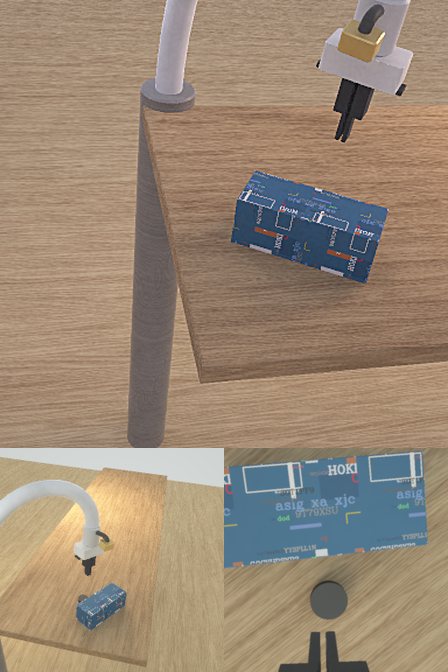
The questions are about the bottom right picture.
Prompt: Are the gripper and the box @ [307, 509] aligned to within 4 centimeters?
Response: No

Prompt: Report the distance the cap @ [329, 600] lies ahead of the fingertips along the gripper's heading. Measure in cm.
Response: 10.7

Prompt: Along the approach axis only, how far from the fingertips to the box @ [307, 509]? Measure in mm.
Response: 51

